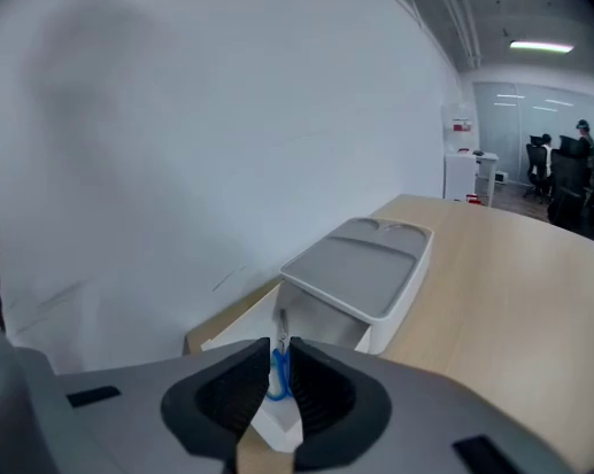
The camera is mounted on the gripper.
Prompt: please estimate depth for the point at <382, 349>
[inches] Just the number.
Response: 8.1

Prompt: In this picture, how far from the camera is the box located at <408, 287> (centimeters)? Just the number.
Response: 21.2

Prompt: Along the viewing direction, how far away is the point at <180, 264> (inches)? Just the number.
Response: 11.3

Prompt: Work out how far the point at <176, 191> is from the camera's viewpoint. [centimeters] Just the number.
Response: 26.0

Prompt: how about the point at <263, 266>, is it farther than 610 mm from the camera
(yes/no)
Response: no

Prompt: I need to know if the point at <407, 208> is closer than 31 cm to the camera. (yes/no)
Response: no

